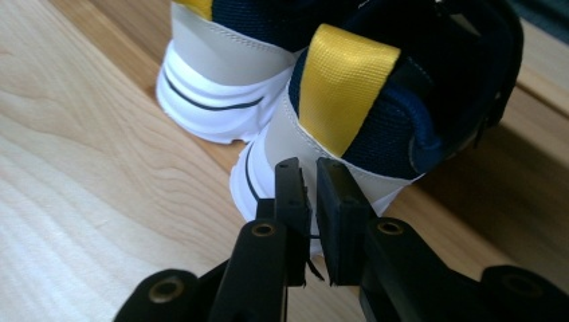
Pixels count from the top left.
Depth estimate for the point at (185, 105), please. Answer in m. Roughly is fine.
It's roughly 0.16 m from the lens.
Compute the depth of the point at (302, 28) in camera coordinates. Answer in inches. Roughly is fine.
5 in.
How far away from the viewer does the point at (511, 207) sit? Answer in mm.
It's about 191 mm away.
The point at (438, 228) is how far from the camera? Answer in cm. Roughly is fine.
The point at (438, 228) sits about 18 cm away.
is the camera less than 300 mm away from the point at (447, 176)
yes
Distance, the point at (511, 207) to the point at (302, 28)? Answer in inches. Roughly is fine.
About 7 in, straight-line.
